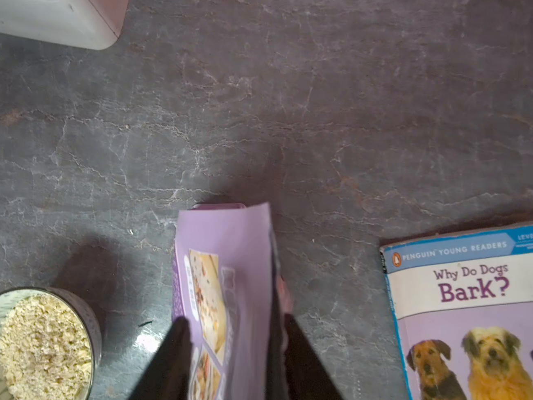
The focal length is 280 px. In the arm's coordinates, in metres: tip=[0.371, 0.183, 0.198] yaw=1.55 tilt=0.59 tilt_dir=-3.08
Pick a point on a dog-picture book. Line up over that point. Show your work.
Dog-picture book: at (480, 316)
Where the gripper would land: (241, 252)
Error right in the image ≈ 0.222 m
Error up in the image ≈ -0.052 m
Image right, in the arm's axes = (cos(yaw), sin(yaw)) = (cos(1.55), sin(1.55)) = (0.021, 1.000)
Image up, in the arm's axes = (-sin(yaw), cos(yaw)) = (-1.000, 0.021)
Move = error right × image right + error up × image up = 0.222 × (0.021, 1.000) + (-0.052) × (-1.000, 0.021) = (0.057, 0.221) m
Goal = tip + move = (0.371, 0.183) + (0.057, 0.221) = (0.428, 0.404) m
Distance to move = √(0.057² + 0.221²) = 0.228 m
Already lined up (within 0.02 m)? 0.228 ≥ 0.02, so no
